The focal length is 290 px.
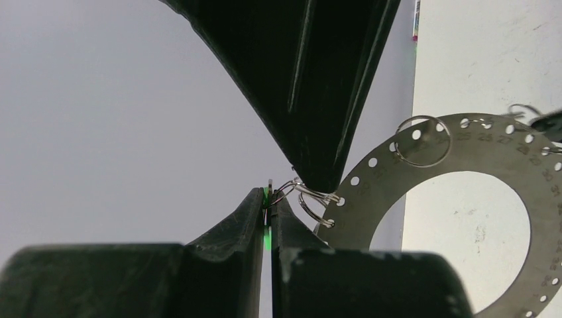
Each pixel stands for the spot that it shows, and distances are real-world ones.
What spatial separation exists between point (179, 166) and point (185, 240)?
14.9 centimetres

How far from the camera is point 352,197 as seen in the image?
0.445 feet

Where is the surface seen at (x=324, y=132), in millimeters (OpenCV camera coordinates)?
(16, -11, 104)

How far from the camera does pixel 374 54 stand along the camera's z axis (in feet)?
0.307

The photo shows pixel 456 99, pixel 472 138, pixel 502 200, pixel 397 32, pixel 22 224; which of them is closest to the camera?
pixel 472 138

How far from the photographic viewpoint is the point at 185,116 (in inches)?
23.22

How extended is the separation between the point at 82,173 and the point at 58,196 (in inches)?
2.37

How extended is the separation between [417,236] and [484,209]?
0.174m

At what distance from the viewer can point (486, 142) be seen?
144mm

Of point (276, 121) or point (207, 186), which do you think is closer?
point (276, 121)

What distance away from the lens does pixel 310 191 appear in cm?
12.2

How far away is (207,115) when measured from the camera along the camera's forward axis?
0.595 m

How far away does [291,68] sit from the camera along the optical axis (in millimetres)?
97

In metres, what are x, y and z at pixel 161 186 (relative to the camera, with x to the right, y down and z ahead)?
(-0.238, 0.048, 0.576)

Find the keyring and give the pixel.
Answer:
(323,195)

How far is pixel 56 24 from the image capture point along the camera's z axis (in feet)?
1.870

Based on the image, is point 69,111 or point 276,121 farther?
point 69,111

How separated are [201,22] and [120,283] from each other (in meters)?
0.079
